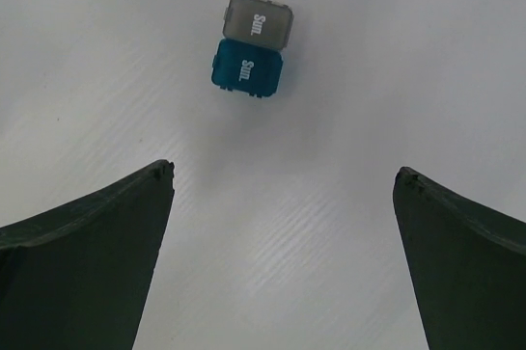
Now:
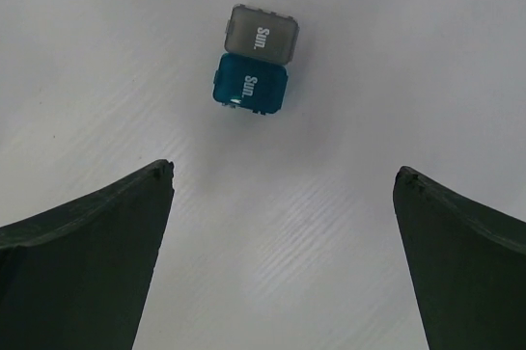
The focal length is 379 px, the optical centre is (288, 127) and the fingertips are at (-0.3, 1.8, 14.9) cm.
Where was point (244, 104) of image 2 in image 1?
[241, 87]
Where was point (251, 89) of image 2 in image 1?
[248, 73]
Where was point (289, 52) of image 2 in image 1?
[284, 38]
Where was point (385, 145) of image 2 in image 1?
[376, 136]
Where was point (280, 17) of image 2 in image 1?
[275, 6]
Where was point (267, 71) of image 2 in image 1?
[263, 56]
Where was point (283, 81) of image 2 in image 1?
[278, 66]
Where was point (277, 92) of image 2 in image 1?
[272, 76]
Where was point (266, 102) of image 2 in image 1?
[262, 86]
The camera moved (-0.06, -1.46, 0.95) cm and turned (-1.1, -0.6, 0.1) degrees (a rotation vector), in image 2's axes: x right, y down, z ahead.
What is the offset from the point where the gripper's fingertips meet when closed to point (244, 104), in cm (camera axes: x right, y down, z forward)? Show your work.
In image 1: (241, 87)
Lens distortion: small
Without the rotation = (241, 87) rotated by (1.1, 0.6, -0.1) degrees = (245, 80)
Disparity in y = 80 − 104 = -24 px
Pixels from centre = 80 − 127 = -47 px
Depth = (focal length × move down − pixels from centre × move ahead) / disparity = (379 × (-1.46) − (-47) × 0.95) / (-24) = (-553.34 − (-44.65)) / (-24) = -508.69 / (-24) = 21.2 cm
Right of the camera = (x − centre x) × depth / focal length = (244 − 288) × 21.2 / 379 = -2.5 cm
Down from the camera = (y − centre y) × depth / focal length = (104 − 127) × 21.2 / 379 = -1.3 cm
From the fingertips = (right, down, depth) − fingertips = (-2.5, -1.3, 21.2) − (-0.3, 1.8, 14.9) = (-2.2, -3.1, 6.3) cm
Between the fingers? no
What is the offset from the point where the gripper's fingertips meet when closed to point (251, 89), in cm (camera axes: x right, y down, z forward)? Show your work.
In image 1: (248, 73)
Lens distortion: small
Without the rotation = (248, 73) rotated by (1.1, 0.6, -0.1) degrees = (252, 66)
Disparity in y = 66 − 89 = -23 px
Pixels from centre = 66 − 127 = -61 px
Depth = (focal length × move down − pixels from centre × move ahead) / disparity = (379 × (-1.46) − (-61) × 0.95) / (-23) = (-553.34 − (-57.95)) / (-23) = -495.39 / (-23) = 21.5 cm
Right of the camera = (x − centre x) × depth / focal length = (251 − 288) × 21.5 / 379 = -2.1 cm
Down from the camera = (y − centre y) × depth / focal length = (89 − 127) × 21.5 / 379 = -2.2 cm
From the fingertips = (right, down, depth) − fingertips = (-2.1, -2.2, 21.5) − (-0.3, 1.8, 14.9) = (-1.8, -4.0, 6.6) cm
Between the fingers? no
